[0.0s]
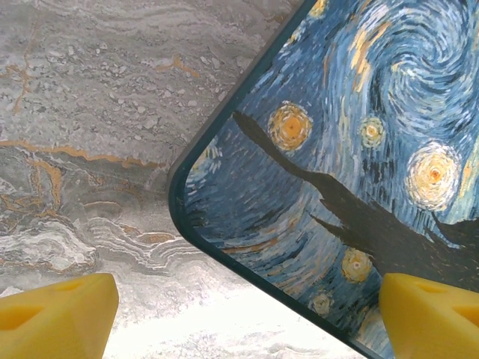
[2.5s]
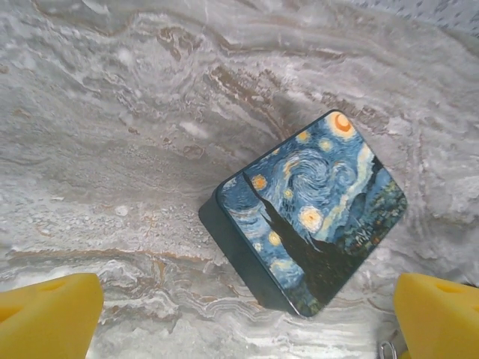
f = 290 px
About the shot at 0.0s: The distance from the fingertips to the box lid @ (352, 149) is 5.4 cm.
